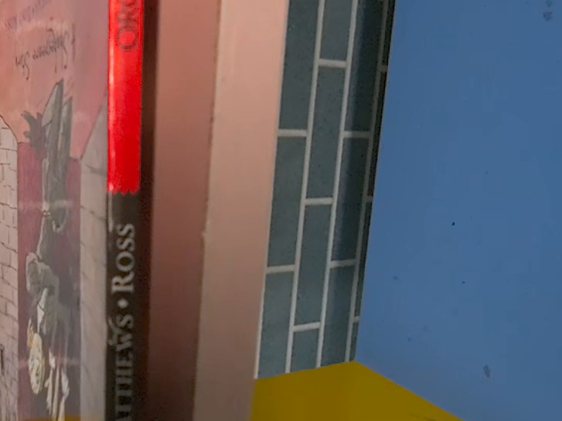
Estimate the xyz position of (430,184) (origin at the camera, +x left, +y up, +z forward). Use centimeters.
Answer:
(-8.6, 1.5, 37.0)

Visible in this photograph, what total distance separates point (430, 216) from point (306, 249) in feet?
0.544

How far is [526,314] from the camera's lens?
1.100 ft

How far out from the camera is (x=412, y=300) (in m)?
0.385

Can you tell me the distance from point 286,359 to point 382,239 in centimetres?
18.8

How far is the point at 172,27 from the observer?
0.247 feet

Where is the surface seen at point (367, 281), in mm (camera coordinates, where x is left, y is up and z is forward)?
(-55, -48, 410)

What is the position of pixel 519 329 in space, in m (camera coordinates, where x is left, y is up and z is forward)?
(-0.121, -0.060, 0.338)

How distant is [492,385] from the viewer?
0.350 m

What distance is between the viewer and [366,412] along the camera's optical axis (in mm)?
353

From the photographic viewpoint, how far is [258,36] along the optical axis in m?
0.071

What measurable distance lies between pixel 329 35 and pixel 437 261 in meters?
0.217

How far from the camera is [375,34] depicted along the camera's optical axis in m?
0.523

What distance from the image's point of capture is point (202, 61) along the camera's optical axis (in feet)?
0.229

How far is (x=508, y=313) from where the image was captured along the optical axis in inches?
13.46
